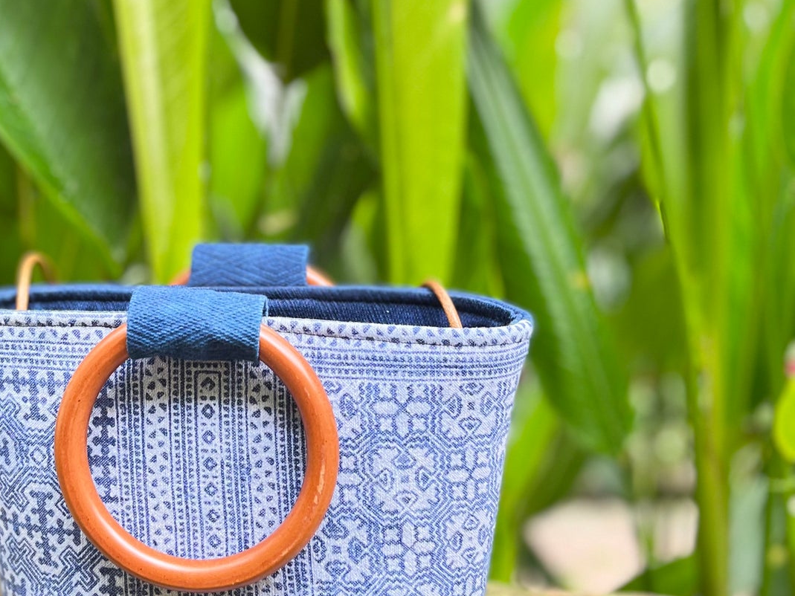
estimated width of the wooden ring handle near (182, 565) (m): 0.10
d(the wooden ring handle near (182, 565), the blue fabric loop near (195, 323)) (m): 0.09
